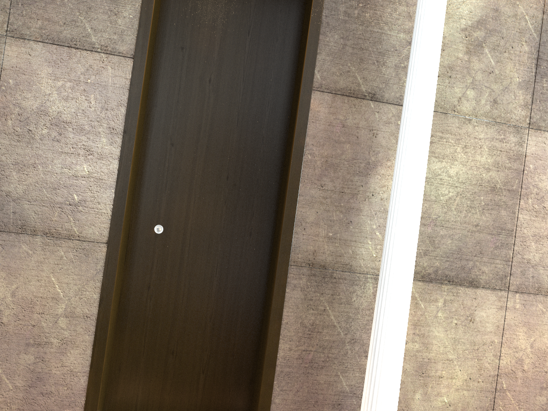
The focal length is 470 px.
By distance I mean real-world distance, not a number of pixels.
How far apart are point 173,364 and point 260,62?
188 centimetres

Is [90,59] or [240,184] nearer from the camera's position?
[90,59]

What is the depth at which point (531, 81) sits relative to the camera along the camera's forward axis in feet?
9.54

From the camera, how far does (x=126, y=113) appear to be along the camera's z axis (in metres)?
2.54

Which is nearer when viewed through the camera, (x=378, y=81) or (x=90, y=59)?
(x=90, y=59)

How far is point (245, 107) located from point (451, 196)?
134 cm

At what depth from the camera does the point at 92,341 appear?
2525 millimetres

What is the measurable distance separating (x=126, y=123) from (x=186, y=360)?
142 centimetres

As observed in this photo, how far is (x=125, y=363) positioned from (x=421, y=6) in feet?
8.52

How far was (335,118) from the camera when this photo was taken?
2.72m

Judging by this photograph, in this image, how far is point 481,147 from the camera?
2.86m

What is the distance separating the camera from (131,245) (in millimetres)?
2780

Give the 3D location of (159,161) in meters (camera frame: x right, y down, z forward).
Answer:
(-0.67, -0.26, 2.80)

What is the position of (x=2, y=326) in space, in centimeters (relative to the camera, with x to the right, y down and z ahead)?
(-140, 63, 246)

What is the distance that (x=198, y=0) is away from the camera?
283 cm

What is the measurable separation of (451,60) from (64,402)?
9.51ft

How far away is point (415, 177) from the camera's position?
247cm

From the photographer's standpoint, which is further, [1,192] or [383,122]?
[383,122]

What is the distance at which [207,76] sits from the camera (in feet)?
9.32

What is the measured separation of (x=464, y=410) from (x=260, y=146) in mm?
2011

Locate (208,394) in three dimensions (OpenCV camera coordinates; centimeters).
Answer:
(-39, 114, 285)
